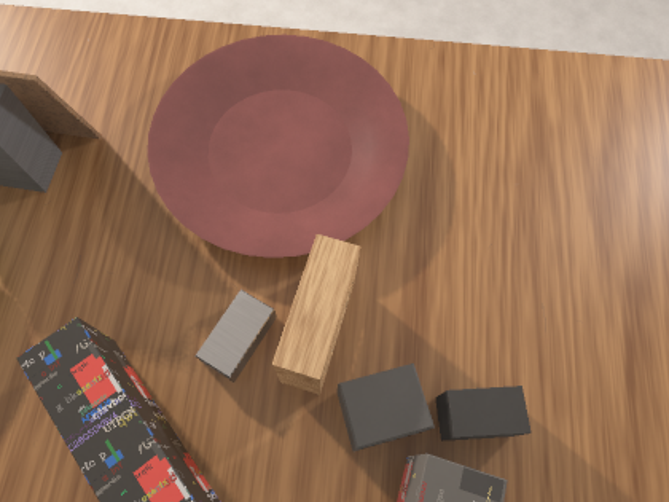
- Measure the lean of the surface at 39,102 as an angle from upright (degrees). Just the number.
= 12
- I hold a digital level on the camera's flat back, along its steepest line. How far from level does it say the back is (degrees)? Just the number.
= 22
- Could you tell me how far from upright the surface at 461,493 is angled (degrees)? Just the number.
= 90
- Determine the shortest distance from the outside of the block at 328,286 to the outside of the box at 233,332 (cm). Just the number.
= 1.8
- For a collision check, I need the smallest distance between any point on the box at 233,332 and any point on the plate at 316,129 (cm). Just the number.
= 2.7
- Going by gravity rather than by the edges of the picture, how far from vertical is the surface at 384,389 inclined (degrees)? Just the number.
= 90
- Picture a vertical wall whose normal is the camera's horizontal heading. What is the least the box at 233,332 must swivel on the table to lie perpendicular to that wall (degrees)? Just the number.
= 27
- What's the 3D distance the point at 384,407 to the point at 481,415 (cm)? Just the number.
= 6.4
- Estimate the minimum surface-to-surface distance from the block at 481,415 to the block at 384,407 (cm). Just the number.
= 1.2
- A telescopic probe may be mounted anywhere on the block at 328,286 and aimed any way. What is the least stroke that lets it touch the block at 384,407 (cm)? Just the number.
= 1.1
